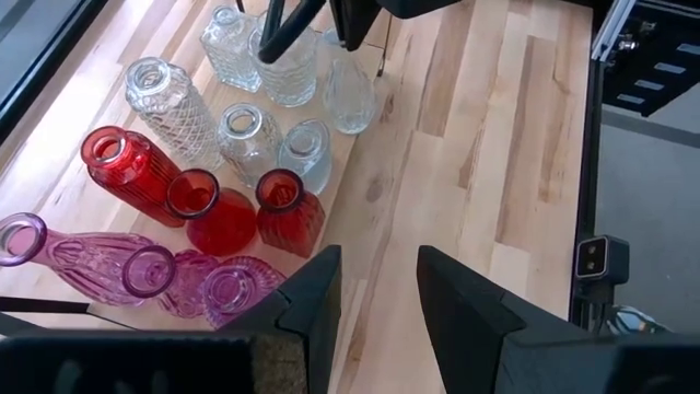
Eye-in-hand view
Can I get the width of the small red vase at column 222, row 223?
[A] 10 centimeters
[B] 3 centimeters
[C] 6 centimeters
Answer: C
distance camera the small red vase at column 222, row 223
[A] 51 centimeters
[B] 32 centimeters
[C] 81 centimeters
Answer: B
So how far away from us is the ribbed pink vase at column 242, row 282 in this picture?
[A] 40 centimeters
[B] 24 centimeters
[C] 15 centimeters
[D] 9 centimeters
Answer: B
